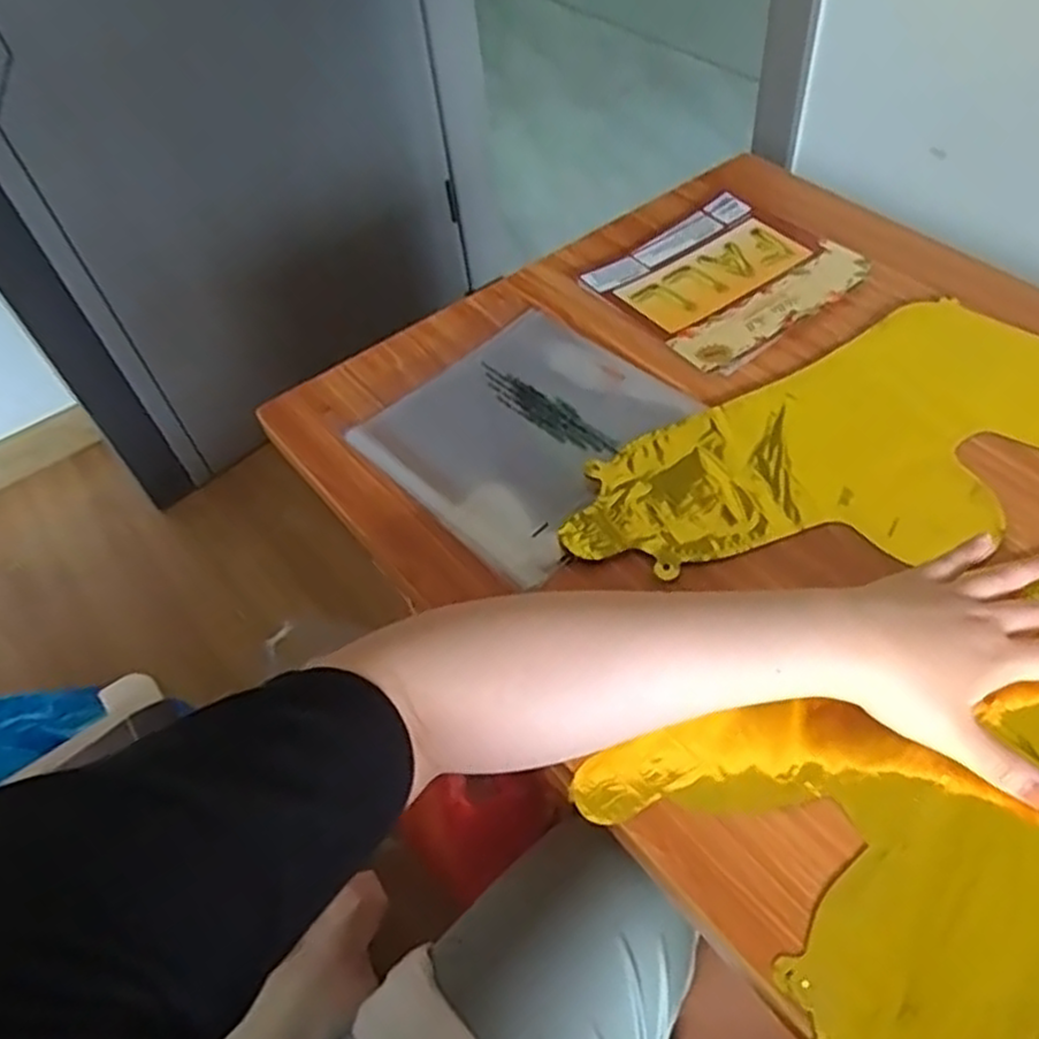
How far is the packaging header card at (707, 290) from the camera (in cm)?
67.1
